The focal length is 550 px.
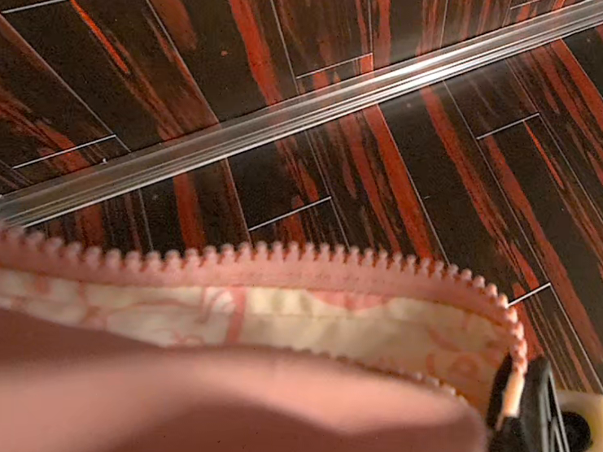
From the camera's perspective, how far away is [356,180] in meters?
0.783

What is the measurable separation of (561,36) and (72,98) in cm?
68.6

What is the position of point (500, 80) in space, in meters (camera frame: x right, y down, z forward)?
(0.307, -0.212, 0.803)

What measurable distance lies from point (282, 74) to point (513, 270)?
0.393 meters

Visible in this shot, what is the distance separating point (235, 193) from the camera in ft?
2.650

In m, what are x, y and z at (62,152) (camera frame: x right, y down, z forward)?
(-0.269, -0.090, 0.775)

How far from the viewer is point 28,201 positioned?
820 millimetres

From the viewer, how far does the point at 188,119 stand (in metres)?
0.787

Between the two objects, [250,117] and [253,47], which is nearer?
[253,47]

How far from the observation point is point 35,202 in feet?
2.698

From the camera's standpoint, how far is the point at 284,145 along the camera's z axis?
0.821 metres

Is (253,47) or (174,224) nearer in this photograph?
(253,47)

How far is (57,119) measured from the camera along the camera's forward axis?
0.718 meters

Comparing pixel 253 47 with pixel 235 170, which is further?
pixel 235 170

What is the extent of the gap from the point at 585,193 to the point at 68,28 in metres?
0.637

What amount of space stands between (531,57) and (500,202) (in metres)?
0.256

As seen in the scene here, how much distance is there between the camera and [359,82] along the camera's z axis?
0.806 m
